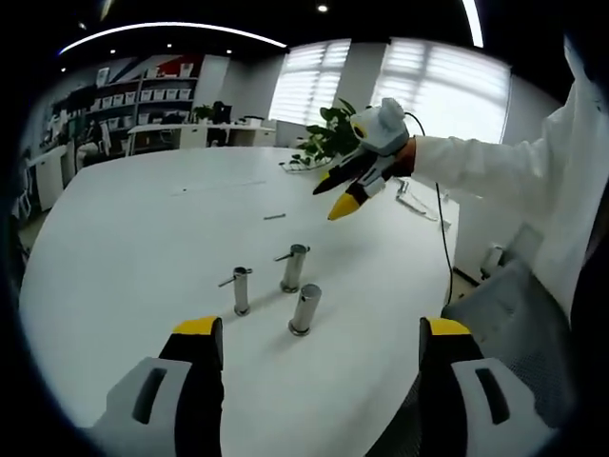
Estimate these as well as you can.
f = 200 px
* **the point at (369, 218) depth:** 0.558 meters
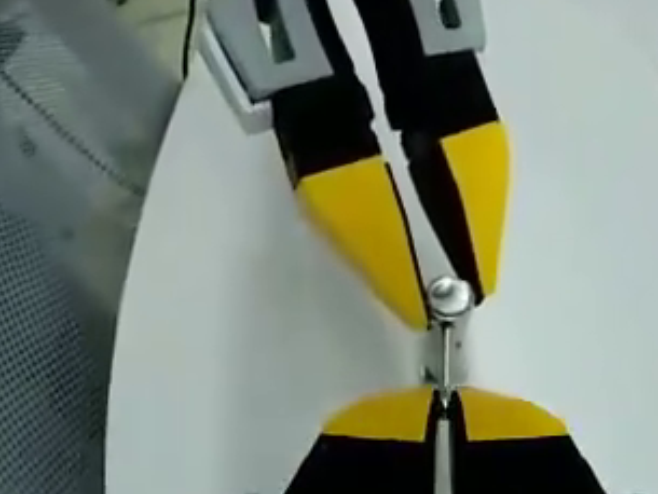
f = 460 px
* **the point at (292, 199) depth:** 0.236 meters
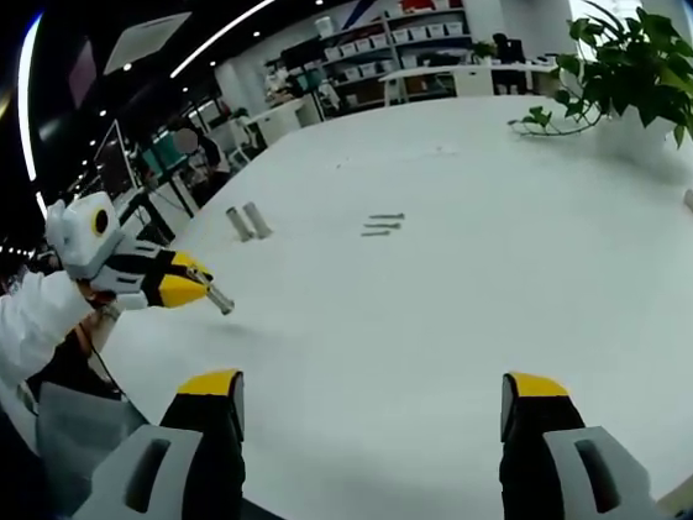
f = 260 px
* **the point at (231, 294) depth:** 0.353 meters
